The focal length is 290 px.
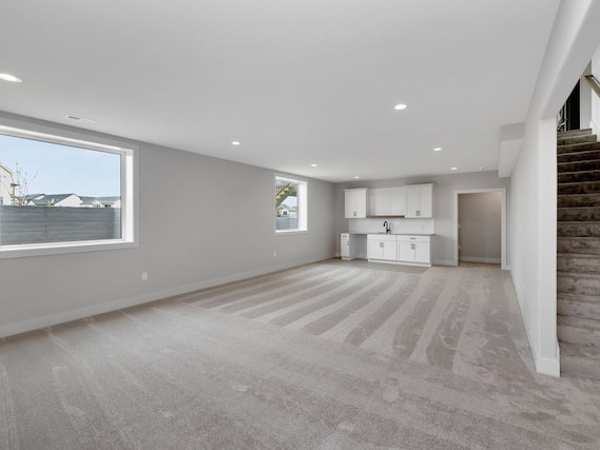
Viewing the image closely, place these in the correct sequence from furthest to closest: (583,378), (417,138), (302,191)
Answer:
1. (302,191)
2. (417,138)
3. (583,378)

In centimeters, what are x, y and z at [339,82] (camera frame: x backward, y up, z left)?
(-250, 121, -34)

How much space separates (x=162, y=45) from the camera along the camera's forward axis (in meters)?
1.97

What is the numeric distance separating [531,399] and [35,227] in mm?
5087

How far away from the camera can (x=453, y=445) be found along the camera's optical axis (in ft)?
5.21

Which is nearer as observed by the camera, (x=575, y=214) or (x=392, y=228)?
(x=575, y=214)

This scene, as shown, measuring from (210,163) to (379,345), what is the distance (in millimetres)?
4144

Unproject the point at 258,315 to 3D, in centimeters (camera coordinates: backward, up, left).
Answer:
(-374, -116, 52)

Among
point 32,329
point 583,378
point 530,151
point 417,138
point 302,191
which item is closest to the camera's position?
point 583,378

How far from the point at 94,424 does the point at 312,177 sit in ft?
22.8

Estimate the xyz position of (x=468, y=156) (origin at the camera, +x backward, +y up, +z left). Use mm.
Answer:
(-5340, 1256, -3096)

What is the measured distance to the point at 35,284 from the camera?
336cm

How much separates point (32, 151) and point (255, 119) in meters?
2.70

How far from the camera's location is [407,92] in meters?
2.68

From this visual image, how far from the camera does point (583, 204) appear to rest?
11.0ft

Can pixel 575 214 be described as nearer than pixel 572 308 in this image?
No

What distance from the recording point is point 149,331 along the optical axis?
3245 mm

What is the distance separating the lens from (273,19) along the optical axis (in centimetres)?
171

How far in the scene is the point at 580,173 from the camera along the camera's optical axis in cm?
364

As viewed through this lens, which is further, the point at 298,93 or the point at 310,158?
the point at 310,158

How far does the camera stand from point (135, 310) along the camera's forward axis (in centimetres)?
400

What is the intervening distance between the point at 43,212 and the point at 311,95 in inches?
137

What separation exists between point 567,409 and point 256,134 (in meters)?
3.97
